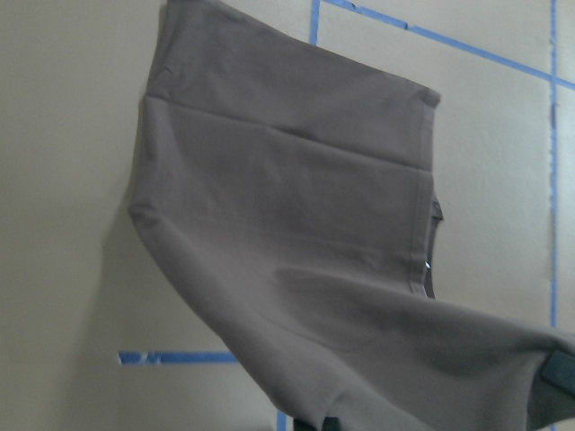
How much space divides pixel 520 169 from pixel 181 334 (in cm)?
50.2

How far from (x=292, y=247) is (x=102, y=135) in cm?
21.3

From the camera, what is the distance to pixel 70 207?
1.203ft

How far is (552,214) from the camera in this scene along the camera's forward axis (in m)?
0.605

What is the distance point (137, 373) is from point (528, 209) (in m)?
0.541

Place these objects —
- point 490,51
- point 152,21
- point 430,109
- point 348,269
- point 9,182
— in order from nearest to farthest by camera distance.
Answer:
point 9,182
point 152,21
point 348,269
point 430,109
point 490,51

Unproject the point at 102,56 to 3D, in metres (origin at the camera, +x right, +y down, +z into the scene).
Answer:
(-0.171, -0.150, 0.386)

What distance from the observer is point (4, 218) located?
1.139 feet

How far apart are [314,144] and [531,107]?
36.1cm

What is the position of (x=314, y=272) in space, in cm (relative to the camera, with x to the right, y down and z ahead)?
(2.8, 5.7, 43.6)

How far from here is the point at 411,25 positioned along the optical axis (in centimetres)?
52.9

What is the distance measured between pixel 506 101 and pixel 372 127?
0.763 feet

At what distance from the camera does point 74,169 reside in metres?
0.370

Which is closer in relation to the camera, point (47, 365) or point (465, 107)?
point (47, 365)

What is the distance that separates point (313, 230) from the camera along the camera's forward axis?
0.454m

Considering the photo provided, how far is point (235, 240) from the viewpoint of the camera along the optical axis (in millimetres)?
418

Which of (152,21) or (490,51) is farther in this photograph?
(490,51)

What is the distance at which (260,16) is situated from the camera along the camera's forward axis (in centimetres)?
44.9

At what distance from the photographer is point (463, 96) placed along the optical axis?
0.554 metres

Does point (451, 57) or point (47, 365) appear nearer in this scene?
point (47, 365)

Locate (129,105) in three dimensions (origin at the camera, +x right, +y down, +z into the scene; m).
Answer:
(-0.148, -0.105, 0.391)

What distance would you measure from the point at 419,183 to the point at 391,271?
11.5 centimetres

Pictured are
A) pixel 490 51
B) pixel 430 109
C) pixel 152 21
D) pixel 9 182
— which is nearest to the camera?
pixel 9 182
